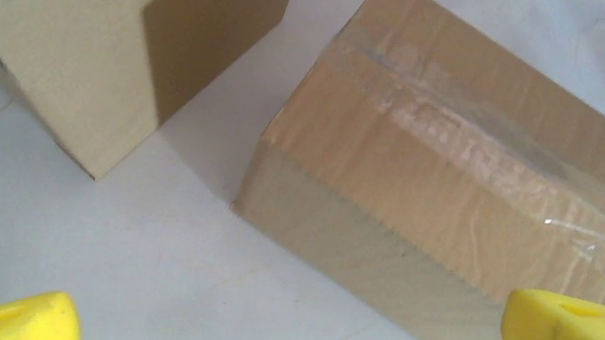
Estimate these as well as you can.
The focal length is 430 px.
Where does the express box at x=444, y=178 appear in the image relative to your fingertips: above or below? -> Above
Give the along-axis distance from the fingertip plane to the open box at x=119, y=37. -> 145 millimetres
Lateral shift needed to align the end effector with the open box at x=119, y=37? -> Left: 84 millimetres
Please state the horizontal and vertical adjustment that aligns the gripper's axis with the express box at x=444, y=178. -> Right: 76 millimetres, then down: 27 millimetres
